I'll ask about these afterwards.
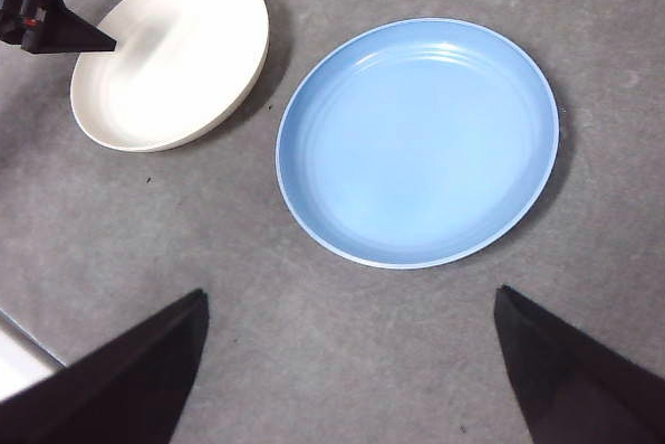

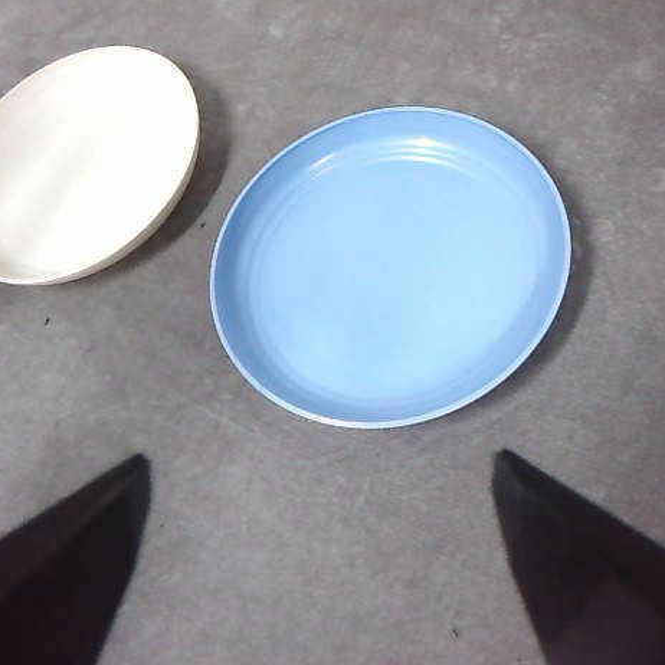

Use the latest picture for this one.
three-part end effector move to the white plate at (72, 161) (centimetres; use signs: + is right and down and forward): (-18.4, -0.5, 38.8)
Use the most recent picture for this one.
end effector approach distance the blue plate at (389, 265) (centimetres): 25.8
